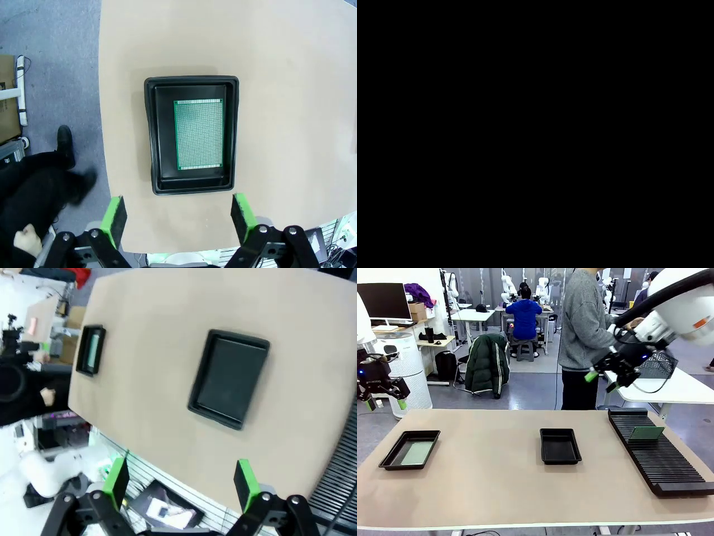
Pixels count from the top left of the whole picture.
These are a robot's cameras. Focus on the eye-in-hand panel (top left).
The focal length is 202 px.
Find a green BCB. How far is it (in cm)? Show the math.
Position in the image: (199, 134)
Endpoints: (198, 99), (202, 168)
Span in pixels = √((202 - 198)² + (168 - 99)²) = 69 px
Physical span ≈ 11.8 cm
Distance = focal length × physical span / span in pixels = 202 × 11.8 / 69 = 34.5 cm
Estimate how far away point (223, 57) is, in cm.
30.0
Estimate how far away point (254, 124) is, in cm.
33.5
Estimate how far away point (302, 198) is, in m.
0.393
